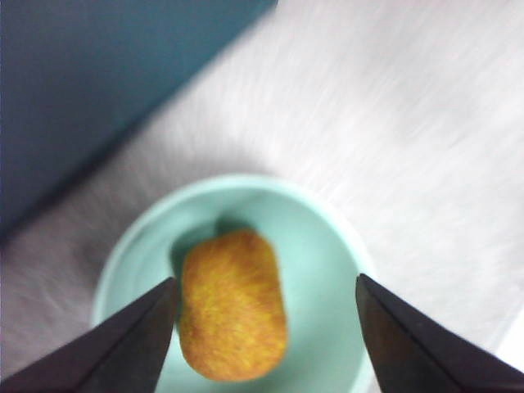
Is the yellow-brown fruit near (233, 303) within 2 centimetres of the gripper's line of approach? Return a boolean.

False

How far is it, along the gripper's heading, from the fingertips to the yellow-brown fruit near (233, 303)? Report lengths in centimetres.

3.1

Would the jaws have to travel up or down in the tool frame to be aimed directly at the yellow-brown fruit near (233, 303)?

down

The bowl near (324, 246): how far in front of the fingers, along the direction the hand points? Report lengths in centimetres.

6.2

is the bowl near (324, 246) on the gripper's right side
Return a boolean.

True

